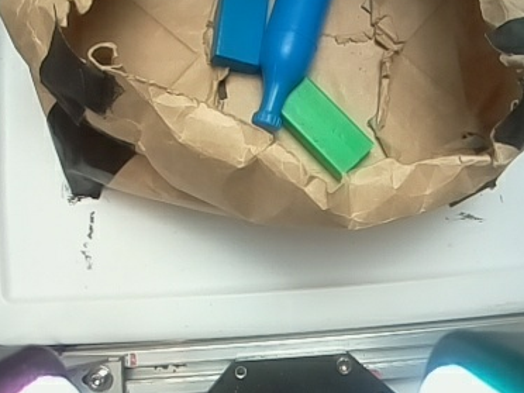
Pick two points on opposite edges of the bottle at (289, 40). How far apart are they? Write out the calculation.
Physical span ≈ 3.3 cm
Edges: (265, 33), (316, 49)
Span in pixels = √((316 − 265)² + (49 − 33)²) = 53 px
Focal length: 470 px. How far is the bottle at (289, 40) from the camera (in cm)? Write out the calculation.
Depth = focal length × physical span / span in pixels = 470 × 3.3 / 53 = 29.3 cm
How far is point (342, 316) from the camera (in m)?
0.295
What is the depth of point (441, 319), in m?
0.295
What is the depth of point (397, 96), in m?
0.296
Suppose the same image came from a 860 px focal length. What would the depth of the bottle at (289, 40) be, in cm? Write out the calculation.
Depth = focal length × physical span / span in pixels = 860 × 3.3 / 53 = 53.5 cm
